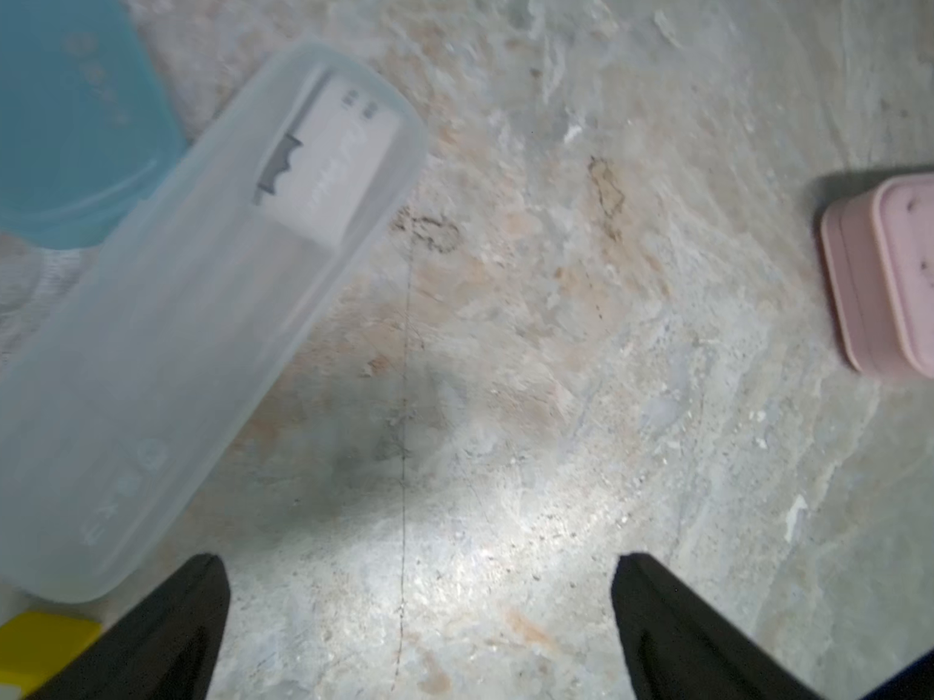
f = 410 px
- What's the straight-line gap from fingertip to the blue case at (22, 51)?
(A) 65 cm
(B) 38 cm
(C) 13 cm
(D) 23 cm
- D
- Which direction, left or right, aligns the end effector with the pink case at (878, 235)?
(A) left
(B) right
- B
- Tell me the up/down offset of the pink case at (878, 235) relative to the end effector's line of sight in the wrist image.
(A) 4 cm up
(B) 4 cm down
- A
- For this image, determine the depth of the pink case at (878, 235).
(A) 19 cm
(B) 6 cm
(C) 11 cm
- A
